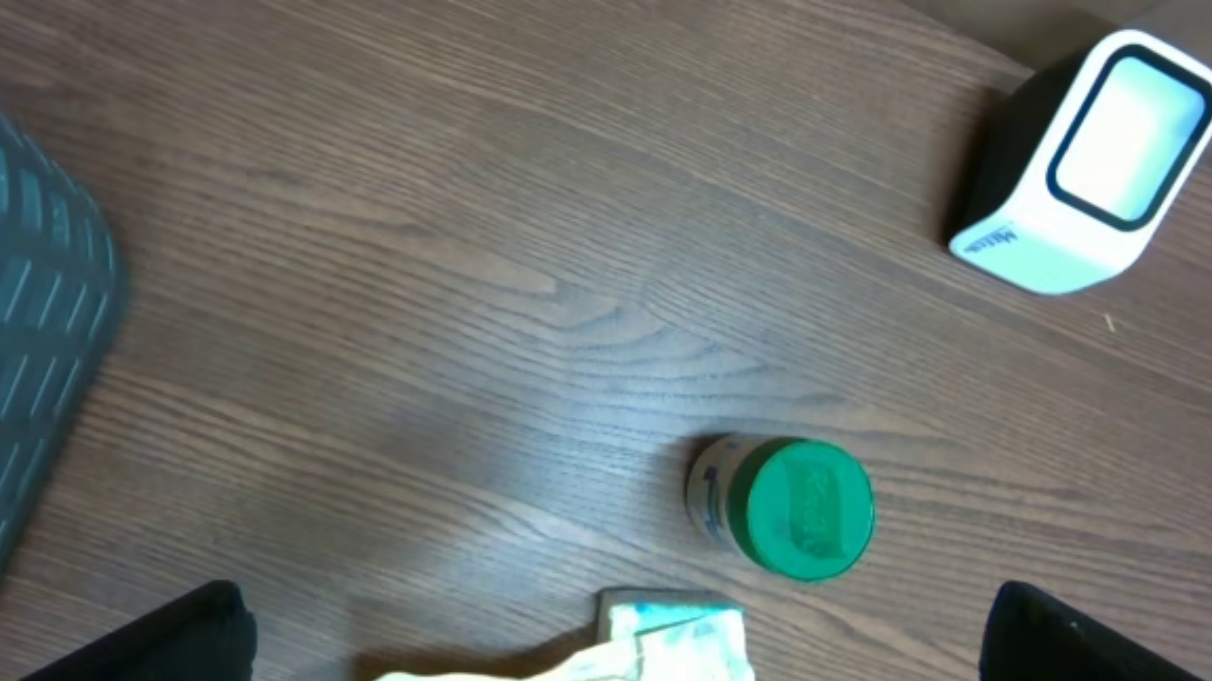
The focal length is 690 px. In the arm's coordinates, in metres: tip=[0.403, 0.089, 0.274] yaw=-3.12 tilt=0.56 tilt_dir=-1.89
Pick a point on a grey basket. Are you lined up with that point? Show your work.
Grey basket: at (15, 262)
Spot straight below the gripper: (477, 479)
Offset right in the image ≈ -0.158 m
Offset up in the image ≈ 0.079 m
Image right, in the arm's axes = (cos(yaw), sin(yaw)) = (cos(-3.12), sin(-3.12)) = (-1.000, -0.022)
Image up, in the arm's axes = (-sin(yaw), cos(yaw)) = (0.022, -1.000)
Move = offset right · image right + offset up · image up = -0.158 · (-1.000, -0.022) + 0.079 · (0.022, -1.000) = (0.160, -0.076) m
Target = tip + move = (0.403, 0.089) + (0.160, -0.076) = (0.563, 0.013) m
Distance to move = √(0.160² + (-0.076)²) = 0.177 m
Lined up (within 0.02 m)? 0.177 ≥ 0.02, so no
